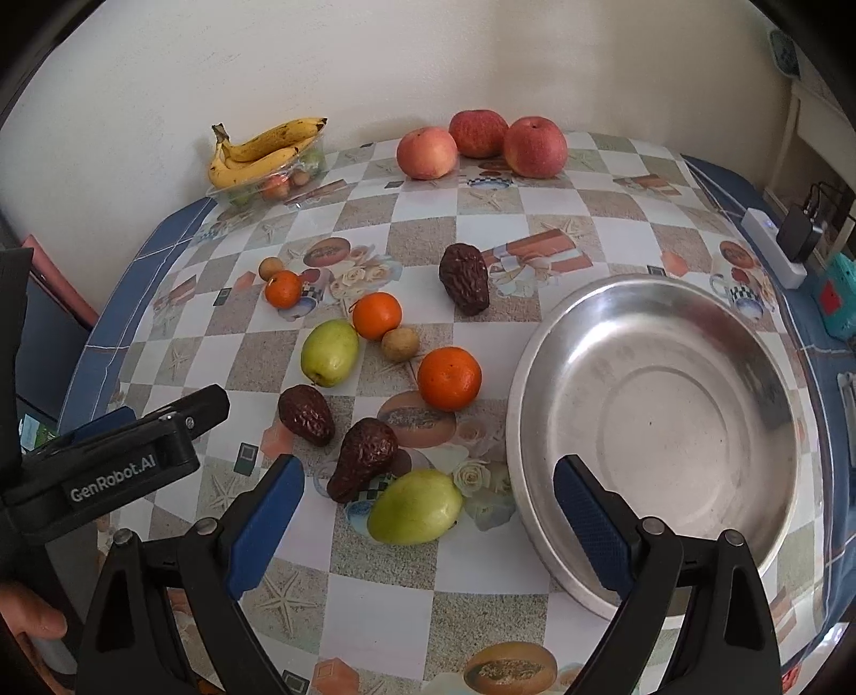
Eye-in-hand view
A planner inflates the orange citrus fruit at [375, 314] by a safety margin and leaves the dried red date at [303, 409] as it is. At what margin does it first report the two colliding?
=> ~5.2 centimetres
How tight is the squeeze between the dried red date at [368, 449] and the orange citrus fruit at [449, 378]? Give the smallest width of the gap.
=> ~2.8 centimetres
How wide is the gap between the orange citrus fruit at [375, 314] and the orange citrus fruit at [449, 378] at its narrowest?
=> ~4.5 centimetres
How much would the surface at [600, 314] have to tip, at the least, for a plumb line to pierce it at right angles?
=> ~57 deg
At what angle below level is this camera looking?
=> ~57 deg
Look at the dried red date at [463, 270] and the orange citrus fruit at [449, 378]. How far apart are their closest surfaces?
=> ~5.0 centimetres
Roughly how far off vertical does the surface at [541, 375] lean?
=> ~31 deg
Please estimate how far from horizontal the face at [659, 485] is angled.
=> ~0 deg
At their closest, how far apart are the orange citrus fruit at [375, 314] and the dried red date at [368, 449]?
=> ~6.7 centimetres
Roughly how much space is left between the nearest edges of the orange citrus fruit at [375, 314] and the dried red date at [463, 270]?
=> ~3.8 centimetres
